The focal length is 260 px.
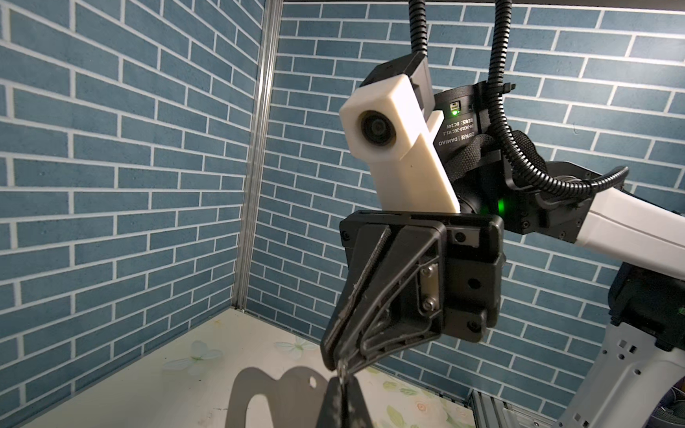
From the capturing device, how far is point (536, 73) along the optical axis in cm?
57.5

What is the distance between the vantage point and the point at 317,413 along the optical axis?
505 mm

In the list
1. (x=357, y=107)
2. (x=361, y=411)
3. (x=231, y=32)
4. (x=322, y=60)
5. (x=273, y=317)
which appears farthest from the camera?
(x=273, y=317)

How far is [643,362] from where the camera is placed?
28.9cm

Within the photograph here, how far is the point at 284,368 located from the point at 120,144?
53.6 cm

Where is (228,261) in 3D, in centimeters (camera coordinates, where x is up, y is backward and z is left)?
(-13.8, -80.0, 34.9)

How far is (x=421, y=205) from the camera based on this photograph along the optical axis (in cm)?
16.5

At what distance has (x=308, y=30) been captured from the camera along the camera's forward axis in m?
0.731

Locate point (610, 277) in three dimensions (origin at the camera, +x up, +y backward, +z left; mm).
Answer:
(-127, -556, -570)

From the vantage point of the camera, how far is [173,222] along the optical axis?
59.5cm

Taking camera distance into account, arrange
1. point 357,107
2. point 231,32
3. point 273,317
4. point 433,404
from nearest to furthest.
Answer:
point 357,107 → point 433,404 → point 231,32 → point 273,317

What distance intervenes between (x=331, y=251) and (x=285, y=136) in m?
0.338

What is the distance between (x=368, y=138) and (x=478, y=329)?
0.113m

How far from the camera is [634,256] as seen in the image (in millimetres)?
231

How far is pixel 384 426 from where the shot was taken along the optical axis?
509mm

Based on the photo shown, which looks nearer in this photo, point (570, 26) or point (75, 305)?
point (75, 305)

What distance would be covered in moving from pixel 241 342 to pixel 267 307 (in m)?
0.187

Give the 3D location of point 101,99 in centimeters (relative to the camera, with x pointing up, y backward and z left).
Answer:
(16.9, -43.3, 38.2)

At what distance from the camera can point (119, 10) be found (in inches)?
17.21

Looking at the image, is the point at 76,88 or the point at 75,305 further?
the point at 75,305

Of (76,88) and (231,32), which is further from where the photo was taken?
(231,32)

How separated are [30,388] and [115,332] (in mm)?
127

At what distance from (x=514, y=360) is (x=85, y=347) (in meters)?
0.914
